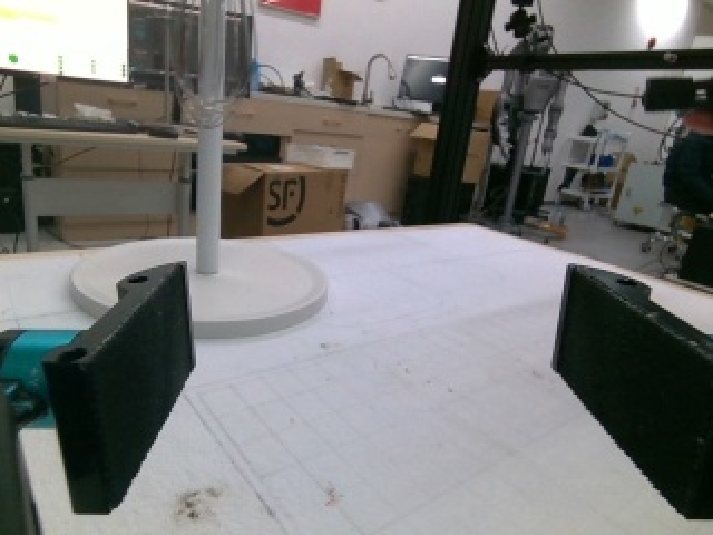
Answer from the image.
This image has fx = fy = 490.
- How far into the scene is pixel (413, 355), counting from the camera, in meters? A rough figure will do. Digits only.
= 0.35
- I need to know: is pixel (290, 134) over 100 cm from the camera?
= Yes
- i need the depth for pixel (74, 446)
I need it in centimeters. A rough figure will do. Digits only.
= 6
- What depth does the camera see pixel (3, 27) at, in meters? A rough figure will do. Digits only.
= 1.46
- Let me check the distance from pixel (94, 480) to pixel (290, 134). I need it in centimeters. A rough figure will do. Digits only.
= 312
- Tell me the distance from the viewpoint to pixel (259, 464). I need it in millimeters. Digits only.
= 218
